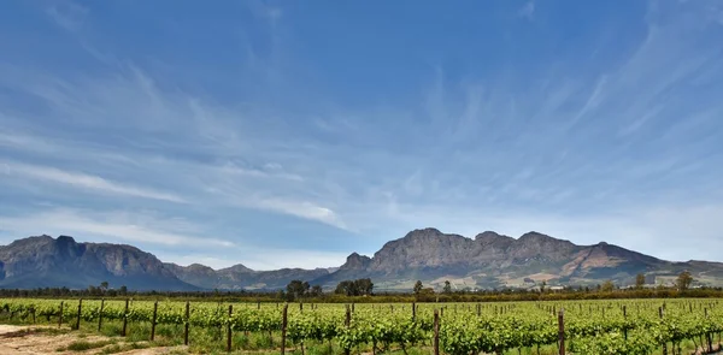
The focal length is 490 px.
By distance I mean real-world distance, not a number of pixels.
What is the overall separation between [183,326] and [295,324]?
1536 centimetres

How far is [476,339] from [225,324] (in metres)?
16.0

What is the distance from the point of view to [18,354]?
24.1 m

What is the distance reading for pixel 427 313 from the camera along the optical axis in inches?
1245

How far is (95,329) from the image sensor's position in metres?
36.2

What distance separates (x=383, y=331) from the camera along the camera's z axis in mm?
19250

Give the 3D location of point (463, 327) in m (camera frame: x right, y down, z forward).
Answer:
(3.76, 5.56, 18.03)

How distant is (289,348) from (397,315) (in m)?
6.92

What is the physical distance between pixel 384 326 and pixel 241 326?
36.9 feet

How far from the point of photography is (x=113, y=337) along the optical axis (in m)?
30.7

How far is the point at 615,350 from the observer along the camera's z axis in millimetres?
15844

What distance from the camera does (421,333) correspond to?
2053 cm

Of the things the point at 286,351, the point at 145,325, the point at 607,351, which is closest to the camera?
the point at 607,351

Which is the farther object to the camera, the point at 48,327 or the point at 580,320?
the point at 48,327

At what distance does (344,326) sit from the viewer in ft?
64.7

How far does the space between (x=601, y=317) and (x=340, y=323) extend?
16.4 m

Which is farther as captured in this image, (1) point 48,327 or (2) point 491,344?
(1) point 48,327

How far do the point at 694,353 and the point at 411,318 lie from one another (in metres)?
14.9

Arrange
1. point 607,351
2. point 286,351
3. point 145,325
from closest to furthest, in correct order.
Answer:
point 607,351, point 286,351, point 145,325

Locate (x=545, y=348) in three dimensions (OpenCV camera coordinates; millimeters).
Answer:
(9358, 8713, 24875)

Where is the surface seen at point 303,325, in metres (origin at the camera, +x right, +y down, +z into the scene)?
(-2.59, 6.57, 21.66)

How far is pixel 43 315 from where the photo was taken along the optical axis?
46.3 m

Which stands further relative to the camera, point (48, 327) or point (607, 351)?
point (48, 327)
